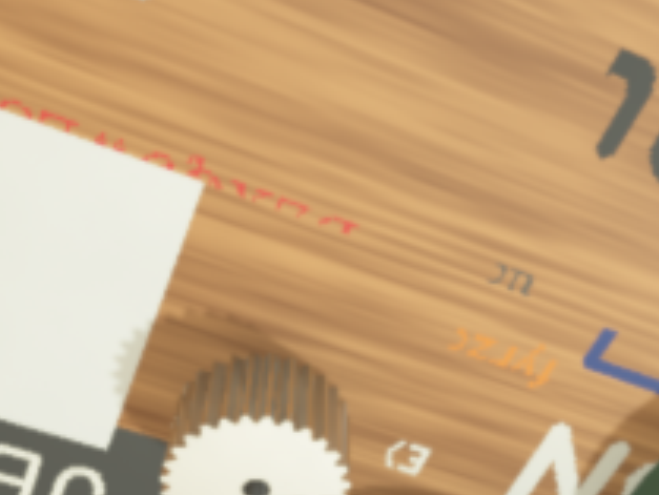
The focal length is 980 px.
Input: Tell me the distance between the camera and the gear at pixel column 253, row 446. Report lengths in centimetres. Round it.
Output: 21 cm.
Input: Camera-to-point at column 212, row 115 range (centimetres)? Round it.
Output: 20 cm.
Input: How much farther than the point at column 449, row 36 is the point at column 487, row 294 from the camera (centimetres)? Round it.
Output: 3 cm.
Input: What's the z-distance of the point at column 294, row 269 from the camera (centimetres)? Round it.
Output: 22 cm.
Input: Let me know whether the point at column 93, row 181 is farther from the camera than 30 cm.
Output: Nope.
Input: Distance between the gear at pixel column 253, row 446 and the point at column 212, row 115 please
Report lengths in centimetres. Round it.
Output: 7 cm.
